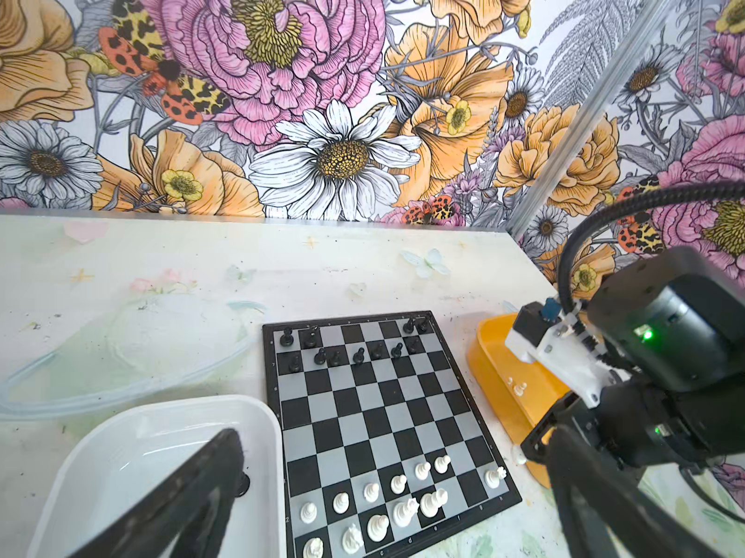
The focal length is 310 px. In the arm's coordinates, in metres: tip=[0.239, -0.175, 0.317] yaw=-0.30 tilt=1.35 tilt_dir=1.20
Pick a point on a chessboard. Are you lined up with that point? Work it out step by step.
Chessboard: at (375, 413)
Spot straight below the gripper: below the picture
Error right in the picture: about 0.070 m
Error up in the picture: about 0.161 m
Picture right, in the arm's axes = (cos(yaw), sin(yaw)) = (cos(-0.30), sin(-0.30)) = (0.955, -0.296)
Picture up, in the arm's axes = (-sin(yaw), cos(yaw)) = (0.296, 0.955)
Move = error right * picture right + error up * picture up = 0.070 * (0.955, -0.296) + 0.161 * (0.296, 0.955) = (0.115, 0.133) m
Goal = tip + move = (0.239, -0.175) + (0.115, 0.133) = (0.354, -0.042) m
Distance to move = sqrt(0.115^2 + 0.133^2) = 0.176 m
Lined up (within 0.02 m)? 0.176 >= 0.02, so no
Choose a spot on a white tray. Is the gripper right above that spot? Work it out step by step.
White tray: at (139, 446)
Spot straight below the gripper: below the picture
Error right in the picture: about -0.166 m
Error up in the picture: about 0.095 m
Picture right, in the arm's axes = (cos(yaw), sin(yaw)) = (cos(-0.30), sin(-0.30)) = (0.955, -0.296)
Picture up, in the arm's axes = (-sin(yaw), cos(yaw)) = (0.296, 0.955)
Move = error right * picture right + error up * picture up = -0.166 * (0.955, -0.296) + 0.095 * (0.296, 0.955) = (-0.130, 0.140) m
Goal = tip + move = (0.239, -0.175) + (-0.130, 0.140) = (0.109, -0.035) m
Distance to move = sqrt((-0.130)^2 + 0.140^2) = 0.191 m
Lined up (within 0.02 m)? 0.191 >= 0.02, so no
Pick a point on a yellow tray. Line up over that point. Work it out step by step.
Yellow tray: at (521, 408)
Spot straight below the gripper: below the picture
Error right in the picture: about 0.259 m
Error up in the picture: about 0.171 m
Picture right, in the arm's axes = (cos(yaw), sin(yaw)) = (cos(-0.30), sin(-0.30)) = (0.955, -0.296)
Picture up, in the arm's axes = (-sin(yaw), cos(yaw)) = (0.296, 0.955)
Move = error right * picture right + error up * picture up = 0.259 * (0.955, -0.296) + 0.171 * (0.296, 0.955) = (0.298, 0.087) m
Goal = tip + move = (0.239, -0.175) + (0.298, 0.087) = (0.537, -0.088) m
Distance to move = sqrt(0.298^2 + 0.087^2) = 0.310 m
Lined up before the move (within 0.02 m)? 0.310 >= 0.02, so no
